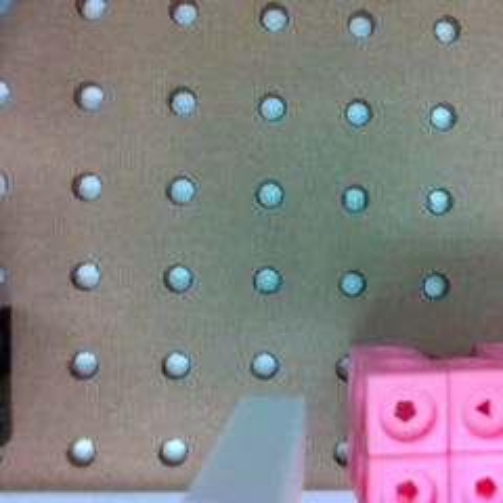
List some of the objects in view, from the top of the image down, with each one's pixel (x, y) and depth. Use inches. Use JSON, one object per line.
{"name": "pink plastic block", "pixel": [357, 353], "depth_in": 7.2}
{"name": "pink plastic block", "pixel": [399, 403], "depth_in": 6.2}
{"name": "pink plastic block", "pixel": [413, 478], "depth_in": 6.1}

